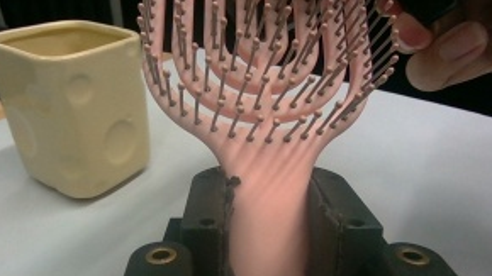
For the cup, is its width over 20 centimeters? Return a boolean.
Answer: false
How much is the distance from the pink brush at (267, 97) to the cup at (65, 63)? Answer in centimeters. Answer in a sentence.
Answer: A string stretched from the pink brush at (267, 97) to the cup at (65, 63) would measure 16.8 centimeters.
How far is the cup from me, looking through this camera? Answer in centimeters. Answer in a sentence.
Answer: Along the camera's viewing axis, the cup is 21.4 centimeters out.
